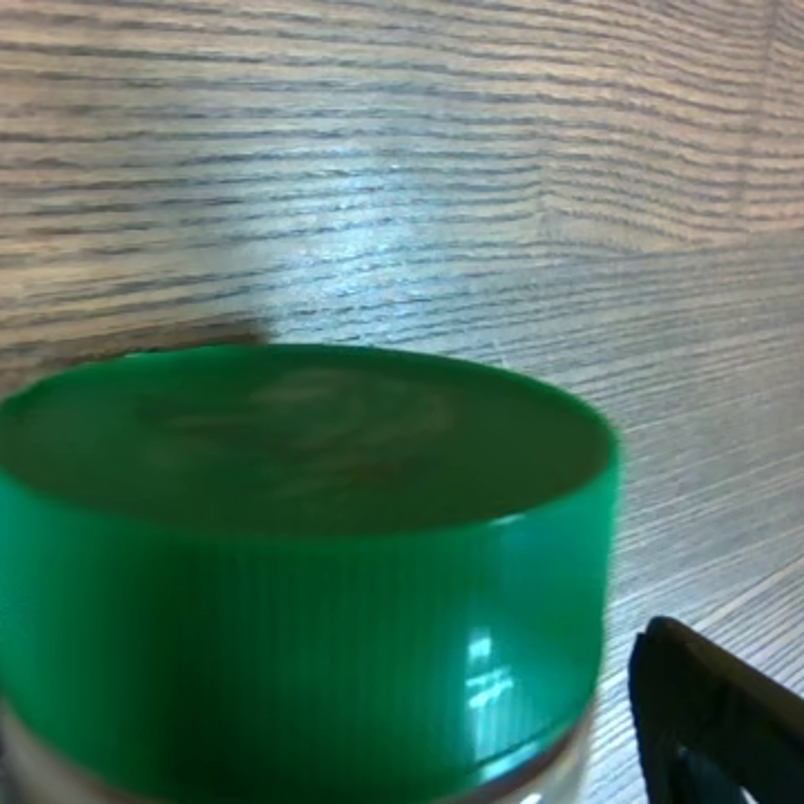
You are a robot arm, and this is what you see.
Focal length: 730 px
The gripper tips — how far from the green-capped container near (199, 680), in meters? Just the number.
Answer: 0.039
